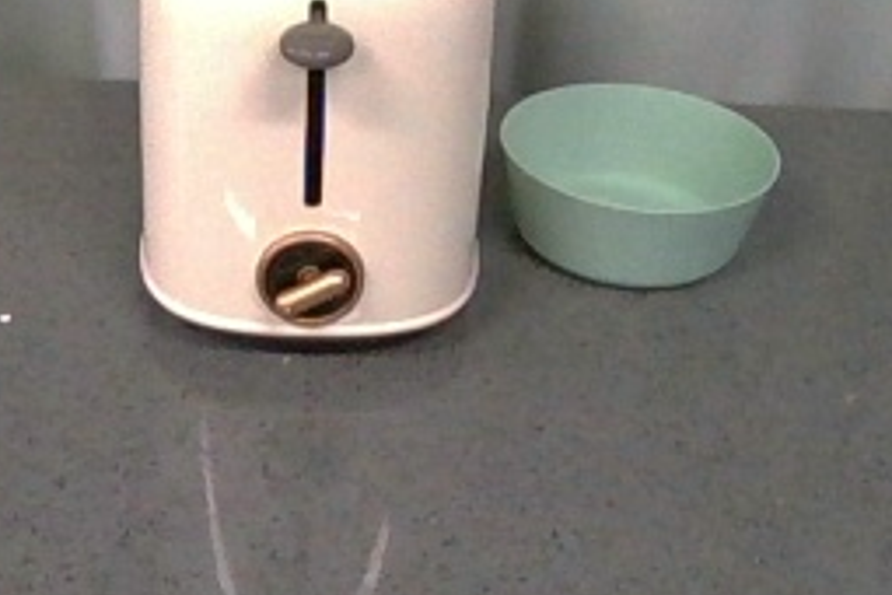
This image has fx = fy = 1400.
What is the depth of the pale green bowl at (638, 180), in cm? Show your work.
Real size ≈ 11.5 cm
Edges: (508, 185), (774, 185)
Size in the image = 774 - 508 = 266 px
Distance from the camera = focal length * real size / size in the image = 1400 * 11.5 / 266 = 60.5 cm
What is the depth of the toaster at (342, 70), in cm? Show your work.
Real size ≈ 12.2 cm
Edges: (141, 70), (487, 70)
Size in the image = 487 - 141 = 346 px
Distance from the camera = focal length * real size / size in the image = 1400 * 12.2 / 346 = 49.4 cm
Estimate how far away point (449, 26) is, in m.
0.473
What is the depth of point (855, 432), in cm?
51.4
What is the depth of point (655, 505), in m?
0.477
